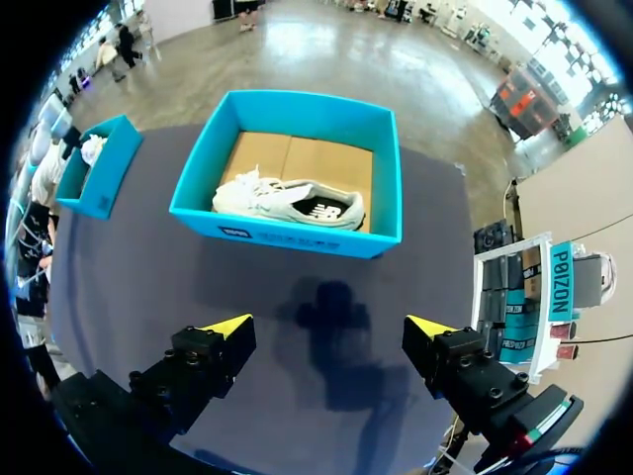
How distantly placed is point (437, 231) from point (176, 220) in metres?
0.638

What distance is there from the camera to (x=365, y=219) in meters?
0.450

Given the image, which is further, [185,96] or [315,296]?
[185,96]

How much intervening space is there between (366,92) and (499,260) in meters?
1.907

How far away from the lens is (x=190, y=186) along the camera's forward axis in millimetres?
299

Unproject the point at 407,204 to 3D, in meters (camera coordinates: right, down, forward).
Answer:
(0.189, -0.096, 0.479)

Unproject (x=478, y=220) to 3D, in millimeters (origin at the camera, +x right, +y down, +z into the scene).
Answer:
(1304, -205, 1499)

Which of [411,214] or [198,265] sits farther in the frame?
[411,214]

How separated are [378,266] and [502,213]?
6.818 ft

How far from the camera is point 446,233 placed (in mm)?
480

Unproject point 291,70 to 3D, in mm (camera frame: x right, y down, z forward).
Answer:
(-423, -1856, 1640)

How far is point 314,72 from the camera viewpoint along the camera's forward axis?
5.480 ft

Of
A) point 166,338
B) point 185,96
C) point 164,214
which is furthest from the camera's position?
point 185,96

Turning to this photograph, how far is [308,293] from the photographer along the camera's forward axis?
0.399 meters

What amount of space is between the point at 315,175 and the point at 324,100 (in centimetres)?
17.4

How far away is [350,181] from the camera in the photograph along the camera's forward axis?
0.464m

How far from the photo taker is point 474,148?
174.8cm

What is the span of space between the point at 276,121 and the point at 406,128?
163.0 cm

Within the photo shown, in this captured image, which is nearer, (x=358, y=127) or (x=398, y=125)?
(x=358, y=127)

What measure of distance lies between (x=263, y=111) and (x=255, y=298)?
16.24 inches

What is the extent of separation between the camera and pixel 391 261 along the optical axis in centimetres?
43.9

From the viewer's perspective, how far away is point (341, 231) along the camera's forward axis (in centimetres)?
29.1

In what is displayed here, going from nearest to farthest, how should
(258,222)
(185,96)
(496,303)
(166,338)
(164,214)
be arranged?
(258,222), (166,338), (164,214), (496,303), (185,96)
